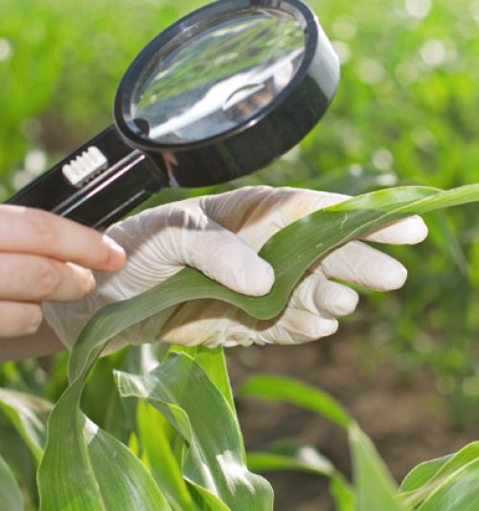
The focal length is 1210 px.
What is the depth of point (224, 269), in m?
0.504
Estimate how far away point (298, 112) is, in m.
0.457
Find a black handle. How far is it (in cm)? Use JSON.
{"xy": [95, 182], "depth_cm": 49.8}
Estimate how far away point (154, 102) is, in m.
0.516
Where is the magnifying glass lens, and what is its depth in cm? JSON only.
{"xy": [216, 76], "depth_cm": 52.1}
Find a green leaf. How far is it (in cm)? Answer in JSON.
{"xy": [296, 396], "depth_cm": 76.7}
